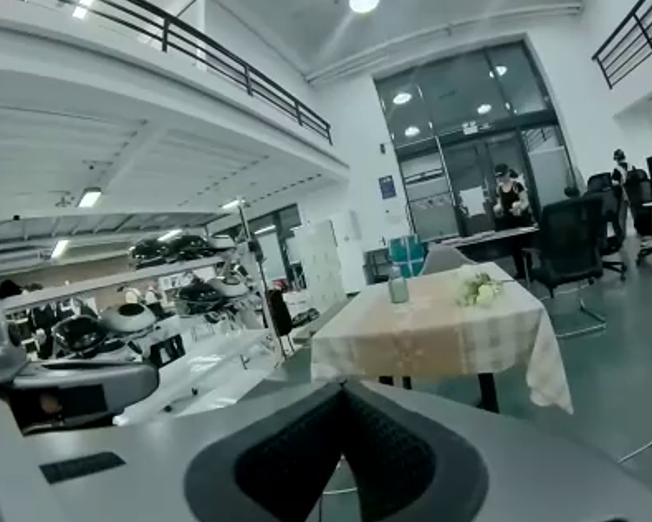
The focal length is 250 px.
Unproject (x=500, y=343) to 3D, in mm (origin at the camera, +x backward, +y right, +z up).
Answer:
(-565, 468, -227)

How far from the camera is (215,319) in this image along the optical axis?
5.901 ft

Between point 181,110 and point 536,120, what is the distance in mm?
6011

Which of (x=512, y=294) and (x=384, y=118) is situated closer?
(x=512, y=294)

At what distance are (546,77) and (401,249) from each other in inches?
187.15

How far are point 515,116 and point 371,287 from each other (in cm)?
532.8

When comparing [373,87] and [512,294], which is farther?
[373,87]

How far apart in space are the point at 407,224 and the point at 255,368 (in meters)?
3.730

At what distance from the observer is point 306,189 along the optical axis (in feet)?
18.447

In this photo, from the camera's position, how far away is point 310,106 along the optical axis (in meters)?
4.940

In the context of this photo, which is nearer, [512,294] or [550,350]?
[550,350]

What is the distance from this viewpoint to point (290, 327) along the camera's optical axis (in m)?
2.927

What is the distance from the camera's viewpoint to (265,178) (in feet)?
15.362

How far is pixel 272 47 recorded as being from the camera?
3852mm

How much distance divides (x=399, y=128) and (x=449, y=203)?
1.946 meters

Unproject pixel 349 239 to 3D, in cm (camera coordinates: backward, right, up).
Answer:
(-495.5, 47.6, 43.1)

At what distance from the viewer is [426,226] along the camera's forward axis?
15.558 feet

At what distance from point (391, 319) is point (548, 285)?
1499mm

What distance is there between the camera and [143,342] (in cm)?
132.2

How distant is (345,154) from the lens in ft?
17.037

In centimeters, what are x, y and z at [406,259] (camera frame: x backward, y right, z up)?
(-405.2, 134.4, 2.6)

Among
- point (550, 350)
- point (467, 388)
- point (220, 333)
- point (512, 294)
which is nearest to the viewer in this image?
point (550, 350)

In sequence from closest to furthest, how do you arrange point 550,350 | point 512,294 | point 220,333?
point 550,350 < point 512,294 < point 220,333
